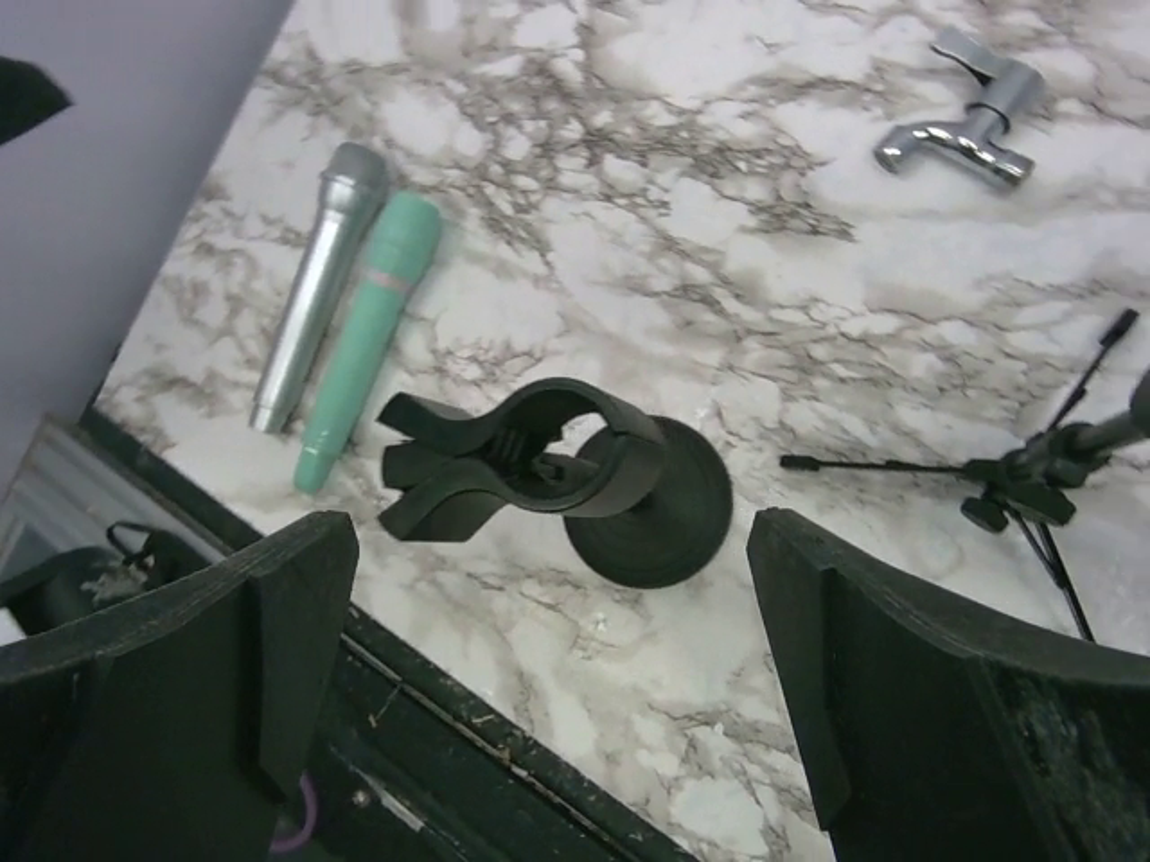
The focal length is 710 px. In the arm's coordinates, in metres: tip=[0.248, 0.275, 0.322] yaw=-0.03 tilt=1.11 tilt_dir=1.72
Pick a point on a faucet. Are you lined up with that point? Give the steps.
Faucet: at (1012, 85)
Spot straight below the gripper: (744, 563)
Error right in the image ≈ 0.171 m
Error up in the image ≈ 0.261 m
Image right, in the arm's axes = (cos(yaw), sin(yaw)) = (cos(-0.03), sin(-0.03)) = (1.000, -0.030)
Image up, in the arm's axes = (-sin(yaw), cos(yaw)) = (0.030, 1.000)
Move = error right · image right + error up · image up = 0.171 · (1.000, -0.030) + 0.261 · (0.030, 1.000) = (0.179, 0.256) m
New position = tip + move = (0.248, 0.275) + (0.179, 0.256) = (0.427, 0.531) m
Length of the move = √(0.179² + 0.256²) = 0.312 m
Lined up (within 0.02 m)? 0.312 ≥ 0.02, so no
